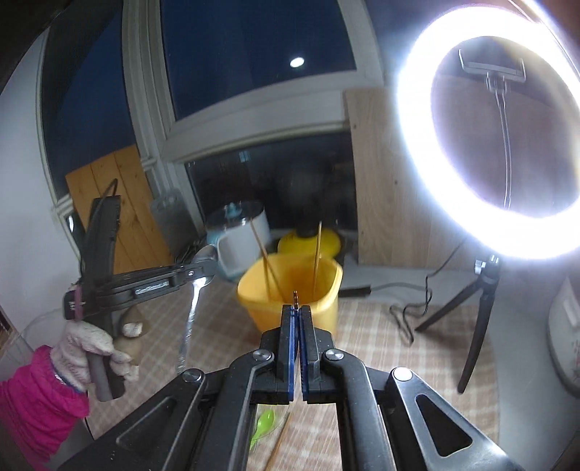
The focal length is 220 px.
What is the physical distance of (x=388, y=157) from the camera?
1.333 feet

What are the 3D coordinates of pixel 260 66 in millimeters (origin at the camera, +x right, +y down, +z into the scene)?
(-82, -482, 427)

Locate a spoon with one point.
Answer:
[192,308]

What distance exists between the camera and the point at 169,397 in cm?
4.9

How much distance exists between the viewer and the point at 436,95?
157 millimetres

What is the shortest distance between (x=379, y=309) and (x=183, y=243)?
711 mm

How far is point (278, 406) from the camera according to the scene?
0.933ft

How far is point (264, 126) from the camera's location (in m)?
0.496

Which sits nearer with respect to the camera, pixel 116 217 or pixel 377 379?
pixel 377 379

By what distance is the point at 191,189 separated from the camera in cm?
76.7

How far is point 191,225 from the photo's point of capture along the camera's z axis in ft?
2.664

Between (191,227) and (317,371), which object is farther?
(191,227)

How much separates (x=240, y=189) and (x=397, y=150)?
1.672 feet

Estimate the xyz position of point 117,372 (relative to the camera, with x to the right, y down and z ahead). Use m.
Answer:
(-0.182, 0.126, 0.154)

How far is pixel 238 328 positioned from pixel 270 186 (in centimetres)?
43.1

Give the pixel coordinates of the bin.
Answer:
(290, 290)

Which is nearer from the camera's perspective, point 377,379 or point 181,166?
point 377,379

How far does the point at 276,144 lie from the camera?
579 millimetres

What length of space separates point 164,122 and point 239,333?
719 mm
